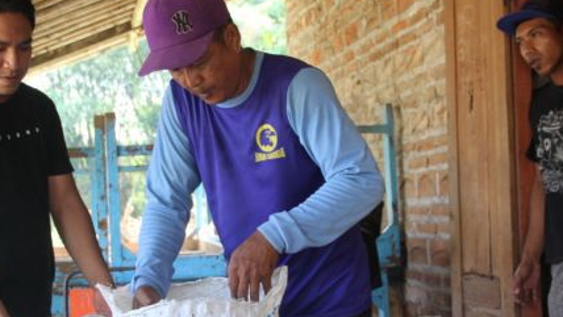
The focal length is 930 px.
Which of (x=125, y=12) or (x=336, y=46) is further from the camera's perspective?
(x=125, y=12)

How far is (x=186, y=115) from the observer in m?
2.37

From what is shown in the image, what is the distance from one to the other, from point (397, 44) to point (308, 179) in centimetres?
351

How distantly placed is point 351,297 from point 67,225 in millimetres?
916

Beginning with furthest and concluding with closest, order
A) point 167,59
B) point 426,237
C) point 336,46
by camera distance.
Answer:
point 336,46 → point 426,237 → point 167,59

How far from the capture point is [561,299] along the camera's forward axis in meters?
3.93

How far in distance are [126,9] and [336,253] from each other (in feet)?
25.8

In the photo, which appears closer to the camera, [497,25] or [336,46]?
[497,25]

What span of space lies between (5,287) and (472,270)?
9.01 feet

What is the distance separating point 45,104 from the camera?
2645mm

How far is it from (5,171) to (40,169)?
5.4 inches

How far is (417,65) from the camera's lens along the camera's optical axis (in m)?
5.29

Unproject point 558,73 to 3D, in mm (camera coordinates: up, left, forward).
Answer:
(370, -1198, 4051)

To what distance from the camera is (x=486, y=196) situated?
4386 millimetres

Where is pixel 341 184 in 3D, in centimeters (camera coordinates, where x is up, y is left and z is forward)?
(-6, -13, 208)

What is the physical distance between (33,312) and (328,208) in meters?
0.92

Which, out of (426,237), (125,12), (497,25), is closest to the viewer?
(497,25)

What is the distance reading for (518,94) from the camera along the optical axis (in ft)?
13.6

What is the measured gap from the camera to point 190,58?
209 cm

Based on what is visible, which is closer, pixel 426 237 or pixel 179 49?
pixel 179 49

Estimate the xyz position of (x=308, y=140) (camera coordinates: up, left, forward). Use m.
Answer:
(0.04, -0.06, 2.17)

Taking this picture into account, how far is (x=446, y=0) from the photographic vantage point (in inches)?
188

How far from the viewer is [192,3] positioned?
211cm
